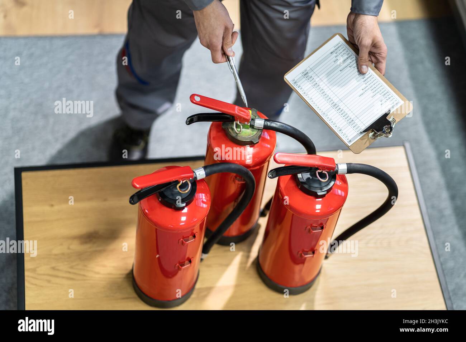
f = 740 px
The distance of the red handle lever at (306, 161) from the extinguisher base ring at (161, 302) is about 1.8 feet.
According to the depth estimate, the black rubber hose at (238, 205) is 5.8 feet from the camera.
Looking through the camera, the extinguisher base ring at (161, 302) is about 6.1 feet away.
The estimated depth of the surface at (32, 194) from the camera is 6.6 feet.
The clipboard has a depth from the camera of 6.0 feet.
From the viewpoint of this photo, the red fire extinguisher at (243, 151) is 5.6 feet away.
